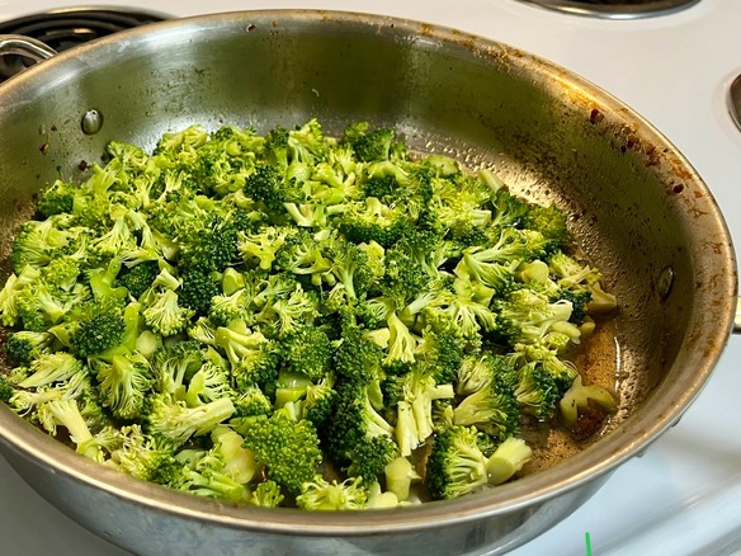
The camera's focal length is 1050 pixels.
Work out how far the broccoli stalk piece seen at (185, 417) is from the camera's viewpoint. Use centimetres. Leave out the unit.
38.3

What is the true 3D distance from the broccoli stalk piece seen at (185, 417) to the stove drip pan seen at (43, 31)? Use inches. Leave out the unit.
11.6

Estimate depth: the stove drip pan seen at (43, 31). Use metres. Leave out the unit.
0.584

